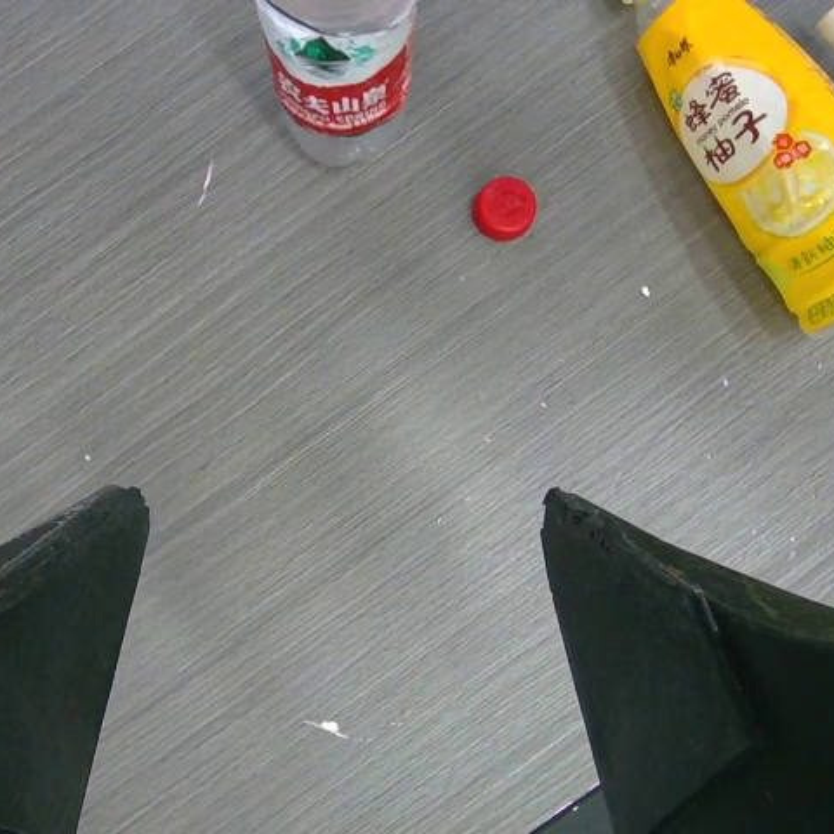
I need to move sideways to line up with the red cap at (504, 209), and the move is 3.2 inches right.
The bottle at (343, 52) lies roughly 7.3 inches from the fingertips.
The gripper's remaining advance to be level with the red cap at (504, 209) is 8.8 inches.
